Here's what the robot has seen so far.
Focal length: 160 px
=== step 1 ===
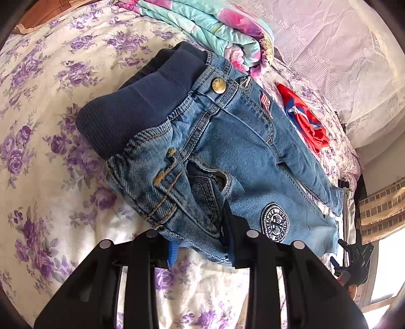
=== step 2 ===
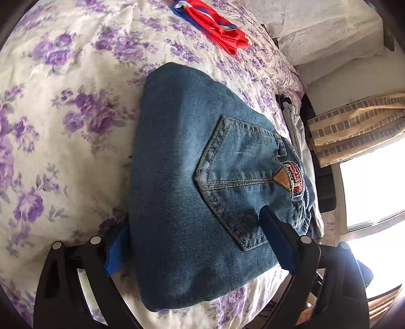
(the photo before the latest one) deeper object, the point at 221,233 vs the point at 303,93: point at 303,93
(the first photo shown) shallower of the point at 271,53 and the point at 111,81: point at 111,81
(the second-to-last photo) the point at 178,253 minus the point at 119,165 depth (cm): 2.6
